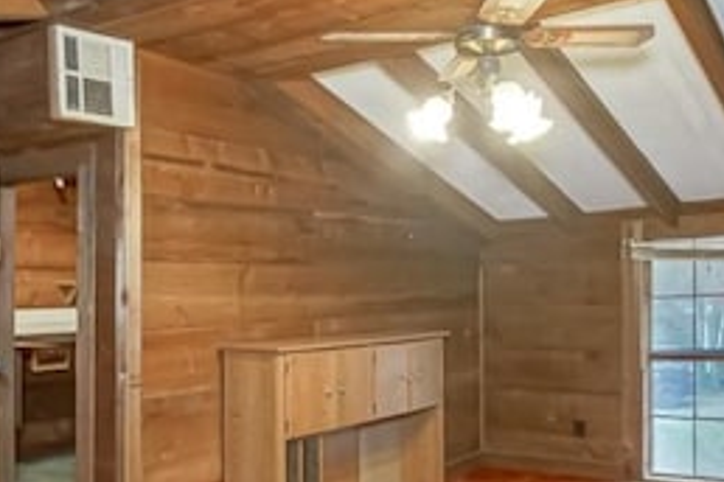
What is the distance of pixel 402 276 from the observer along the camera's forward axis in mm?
5967

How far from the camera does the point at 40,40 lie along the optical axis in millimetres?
3777

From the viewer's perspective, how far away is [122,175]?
4011mm

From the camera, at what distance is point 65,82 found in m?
3.71

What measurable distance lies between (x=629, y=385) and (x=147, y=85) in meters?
3.85

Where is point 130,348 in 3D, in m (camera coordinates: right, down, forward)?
(-1.01, 0.47, 3.99)

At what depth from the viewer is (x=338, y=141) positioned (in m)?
5.30

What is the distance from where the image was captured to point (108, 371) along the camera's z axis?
405cm

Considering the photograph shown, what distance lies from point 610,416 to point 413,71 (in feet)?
10.1

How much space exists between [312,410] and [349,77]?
1701mm

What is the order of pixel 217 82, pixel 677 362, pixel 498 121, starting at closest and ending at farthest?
pixel 498 121 < pixel 217 82 < pixel 677 362

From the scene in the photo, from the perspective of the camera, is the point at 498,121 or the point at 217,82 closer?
the point at 498,121

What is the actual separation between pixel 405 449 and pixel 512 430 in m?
1.45

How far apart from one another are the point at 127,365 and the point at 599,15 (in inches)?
99.6

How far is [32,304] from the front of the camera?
7.15 m

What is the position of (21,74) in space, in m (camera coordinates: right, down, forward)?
(-1.41, -0.69, 3.85)

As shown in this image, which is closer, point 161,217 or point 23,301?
point 161,217

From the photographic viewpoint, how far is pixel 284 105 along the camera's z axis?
4894 mm

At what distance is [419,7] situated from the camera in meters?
3.53

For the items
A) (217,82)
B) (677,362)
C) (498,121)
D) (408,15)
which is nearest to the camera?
(498,121)

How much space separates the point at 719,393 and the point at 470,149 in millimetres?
2405

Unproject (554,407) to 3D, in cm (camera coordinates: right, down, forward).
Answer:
(138, 120, 653)

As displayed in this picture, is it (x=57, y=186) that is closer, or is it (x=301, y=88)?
(x=301, y=88)
